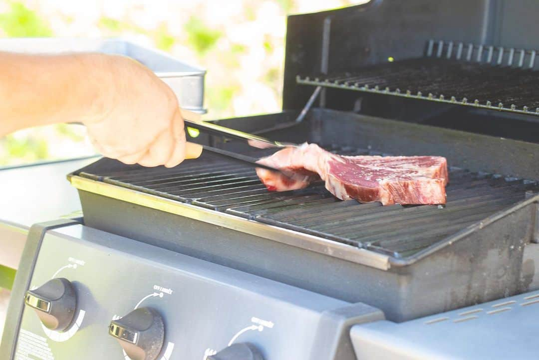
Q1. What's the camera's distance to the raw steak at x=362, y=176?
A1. 1.31 m

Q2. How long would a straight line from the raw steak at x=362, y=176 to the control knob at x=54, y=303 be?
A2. 0.37 m

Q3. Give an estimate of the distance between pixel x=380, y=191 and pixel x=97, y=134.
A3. 0.32 m

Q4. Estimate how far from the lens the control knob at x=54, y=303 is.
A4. 1.23 m

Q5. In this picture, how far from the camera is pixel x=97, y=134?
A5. 1.16 m

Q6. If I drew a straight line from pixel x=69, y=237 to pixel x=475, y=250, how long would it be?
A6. 0.46 m

